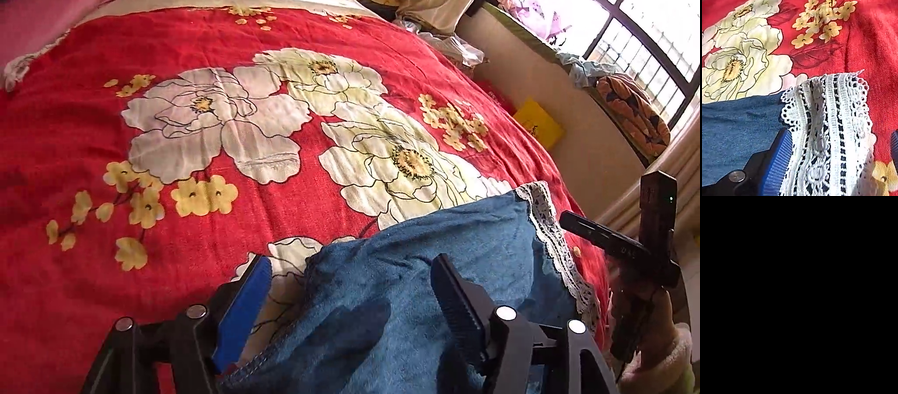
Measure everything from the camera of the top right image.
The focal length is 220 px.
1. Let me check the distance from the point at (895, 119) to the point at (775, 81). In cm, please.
12.3 cm
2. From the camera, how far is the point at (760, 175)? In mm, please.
85 mm
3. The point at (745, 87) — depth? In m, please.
0.236 m
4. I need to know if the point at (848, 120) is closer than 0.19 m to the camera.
yes
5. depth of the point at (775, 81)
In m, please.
0.220 m
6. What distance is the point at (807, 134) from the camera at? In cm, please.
15.1 cm
